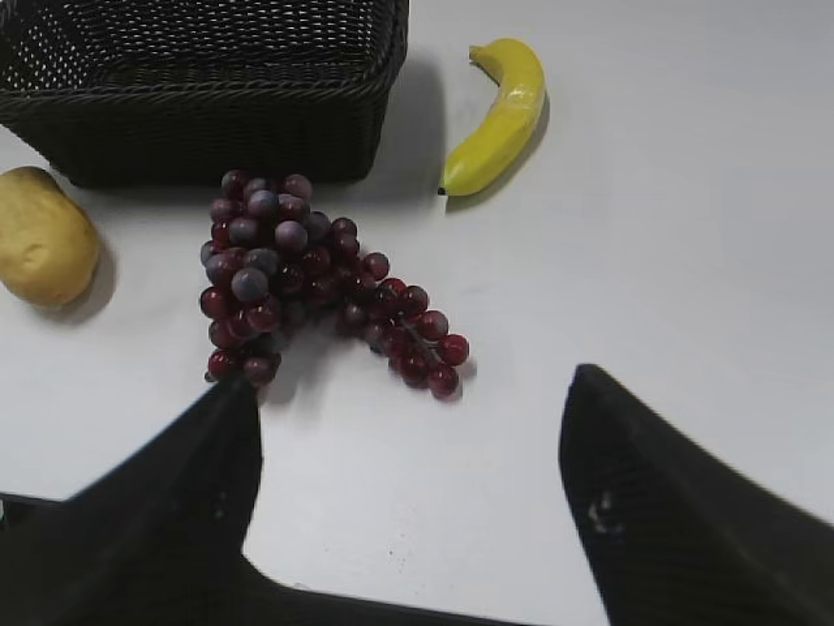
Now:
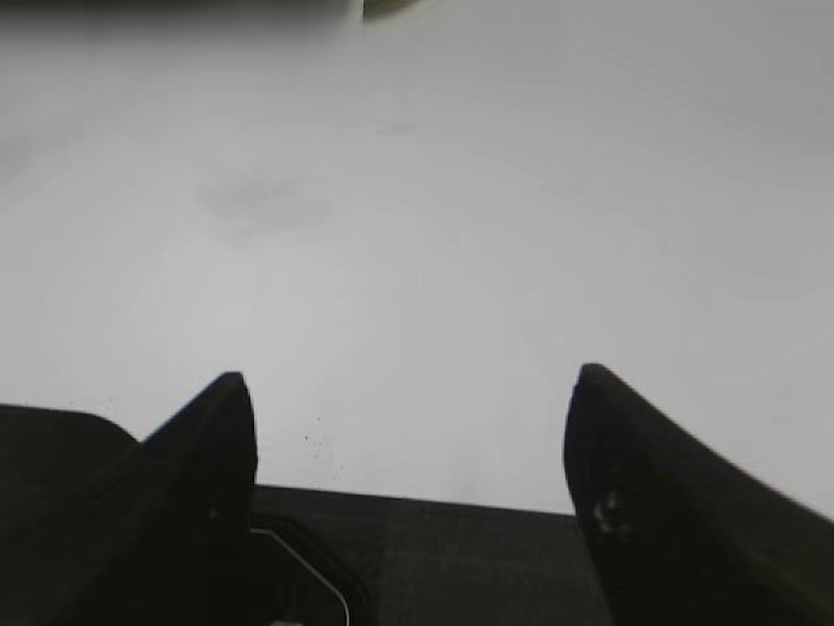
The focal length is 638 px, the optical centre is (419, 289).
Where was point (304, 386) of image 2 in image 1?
[390, 504]
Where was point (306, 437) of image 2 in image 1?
[391, 553]
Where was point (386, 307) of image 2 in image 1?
[466, 435]
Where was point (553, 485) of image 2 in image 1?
hidden
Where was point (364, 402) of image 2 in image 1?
[445, 521]
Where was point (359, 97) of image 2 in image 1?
[444, 264]
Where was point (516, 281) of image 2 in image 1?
hidden
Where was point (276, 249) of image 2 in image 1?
[371, 383]
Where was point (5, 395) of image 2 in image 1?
hidden
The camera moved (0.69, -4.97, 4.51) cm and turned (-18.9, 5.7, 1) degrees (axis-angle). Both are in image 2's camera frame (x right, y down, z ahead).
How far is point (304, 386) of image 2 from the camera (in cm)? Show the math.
Same point in image 1: (390, 504)
Lens distortion: small
With the camera's turn undone = (390, 504) rotated by (18.9, -5.7, -1) degrees = (330, 288)
Disparity in y = 288 - 386 = -98 px
Pixels from centre = 288 - 289 = -1 px
Depth = (focal length * move down - pixels from centre * move ahead) / disparity = (638 * (-4.97) - (-1) * 4.51) / (-98) = (-3170.86 - (-4.51)) / (-98) = -3166.35 / (-98) = 32.3 cm
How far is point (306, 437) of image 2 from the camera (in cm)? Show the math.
Same point in image 1: (391, 553)
Lens distortion: small
With the camera's turn undone = (391, 553) rotated by (18.9, -5.7, -1) degrees = (333, 331)
Disparity in y = 331 - 437 = -106 px
Pixels from centre = 331 - 289 = 42 px
Depth = (focal length * move down - pixels from centre * move ahead) / disparity = (638 * (-4.97) - 42 * 4.51) / (-106) = (-3170.86 - 189.42) / (-106) = -3360.28 / (-106) = 31.7 cm
